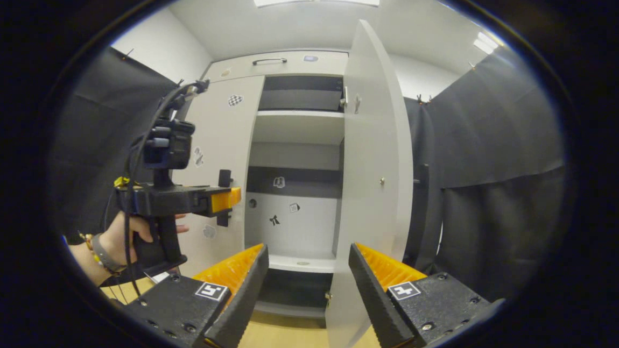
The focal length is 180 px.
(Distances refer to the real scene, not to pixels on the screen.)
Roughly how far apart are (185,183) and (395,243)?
49.6 cm

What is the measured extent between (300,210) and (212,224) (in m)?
0.377

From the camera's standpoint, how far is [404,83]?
3.516 ft

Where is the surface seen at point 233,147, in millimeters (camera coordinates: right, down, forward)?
(-193, -79, 403)

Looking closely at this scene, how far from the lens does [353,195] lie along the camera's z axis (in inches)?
11.36

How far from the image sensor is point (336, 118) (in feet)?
1.424

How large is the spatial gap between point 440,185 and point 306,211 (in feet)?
2.952

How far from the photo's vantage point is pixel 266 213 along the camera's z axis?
698 millimetres

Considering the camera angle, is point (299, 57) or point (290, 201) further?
point (290, 201)

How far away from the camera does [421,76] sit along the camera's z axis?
3.471 ft

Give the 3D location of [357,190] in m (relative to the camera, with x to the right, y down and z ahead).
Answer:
(0.078, 0.031, 0.274)

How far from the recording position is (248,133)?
0.407 metres

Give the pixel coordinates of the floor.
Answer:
(289, 342)

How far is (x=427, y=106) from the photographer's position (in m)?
1.012

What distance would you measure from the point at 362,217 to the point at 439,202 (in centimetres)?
100.7

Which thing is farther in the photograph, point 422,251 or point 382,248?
point 422,251

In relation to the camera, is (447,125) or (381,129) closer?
(381,129)

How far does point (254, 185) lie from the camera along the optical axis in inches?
28.13
